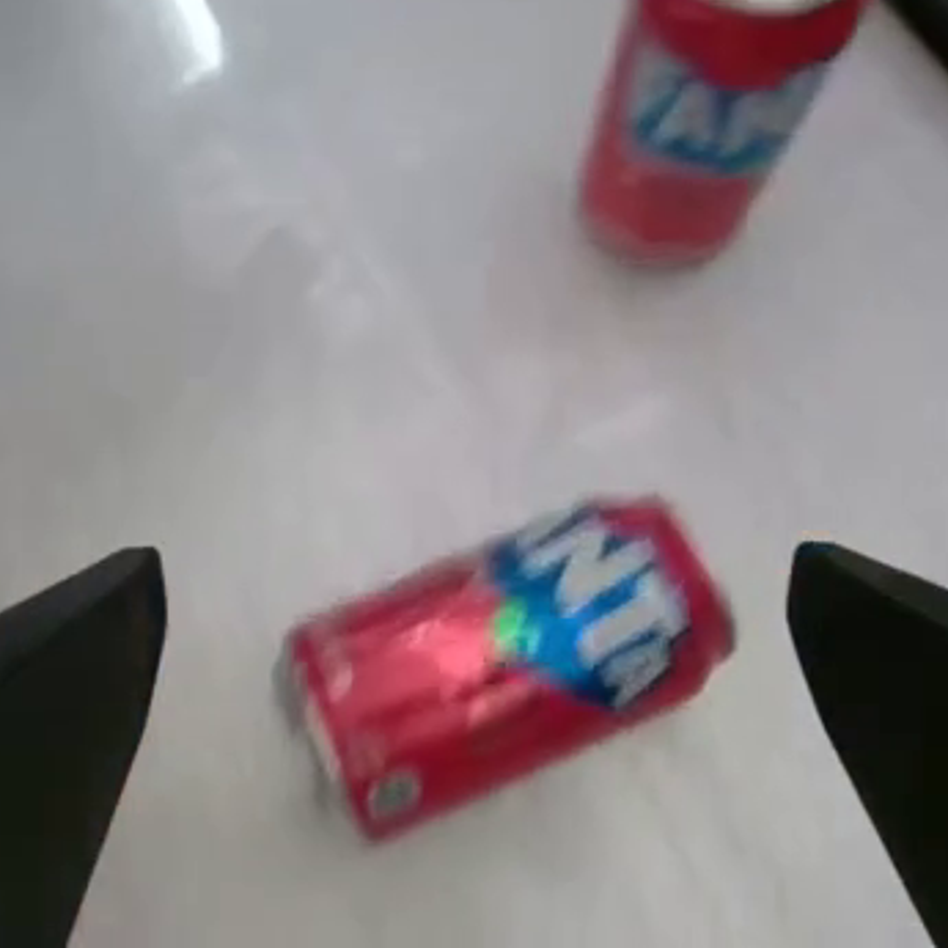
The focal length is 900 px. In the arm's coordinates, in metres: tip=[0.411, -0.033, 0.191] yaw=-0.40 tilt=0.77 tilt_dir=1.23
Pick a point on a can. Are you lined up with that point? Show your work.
Can: pixel (740, 26)
Going straight down, the gripper lands at: (462, 728)
Error right in the picture: about 0.080 m
Error up in the picture: about 0.176 m
Picture right, in the arm's axes = (cos(yaw), sin(yaw)) = (cos(-0.40), sin(-0.40)) = (0.921, -0.389)
Picture up, in the arm's axes = (-sin(yaw), cos(yaw)) = (0.389, 0.921)
Move = error right * picture right + error up * picture up = 0.080 * (0.921, -0.389) + 0.176 * (0.389, 0.921) = (0.142, 0.131) m
New position = tip + move = (0.411, -0.033) + (0.142, 0.131) = (0.553, 0.098) m
Length of the move = sqrt(0.142^2 + 0.131^2) = 0.193 m
Lined up (within 0.02 m)? 0.193 >= 0.02, so no
